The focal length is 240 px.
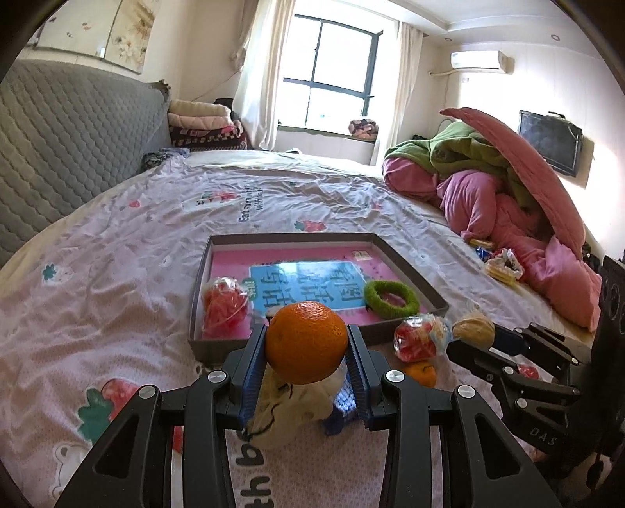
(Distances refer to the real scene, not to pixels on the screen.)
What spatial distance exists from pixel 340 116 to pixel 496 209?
3313 mm

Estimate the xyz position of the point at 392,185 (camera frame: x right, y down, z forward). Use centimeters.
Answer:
(37.3, -36.9, 98.3)

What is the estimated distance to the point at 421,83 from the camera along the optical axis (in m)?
2.377

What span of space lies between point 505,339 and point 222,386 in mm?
194

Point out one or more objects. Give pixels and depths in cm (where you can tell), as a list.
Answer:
- bed (117, 250): 32.2 cm
- orange (307, 342): 9.6 cm
- green fuzzy ring (391, 299)
- shallow grey box (406, 270): 36.2 cm

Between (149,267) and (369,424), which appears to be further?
(149,267)

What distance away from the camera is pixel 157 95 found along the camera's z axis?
1075 mm

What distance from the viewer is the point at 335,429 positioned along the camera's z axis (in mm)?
155

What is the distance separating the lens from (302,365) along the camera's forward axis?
0.095 metres

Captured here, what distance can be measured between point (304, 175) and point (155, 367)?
2.774ft

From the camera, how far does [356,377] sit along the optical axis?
88mm

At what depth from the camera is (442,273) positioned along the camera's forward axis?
1.387ft

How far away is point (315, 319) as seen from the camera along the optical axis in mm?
103

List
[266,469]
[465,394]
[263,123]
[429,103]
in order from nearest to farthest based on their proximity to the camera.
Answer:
[465,394], [266,469], [263,123], [429,103]

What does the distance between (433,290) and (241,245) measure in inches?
12.23

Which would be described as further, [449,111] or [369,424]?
[449,111]

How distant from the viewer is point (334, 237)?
438mm

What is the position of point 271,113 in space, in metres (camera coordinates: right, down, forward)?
(-0.410, -1.693, 2.223)
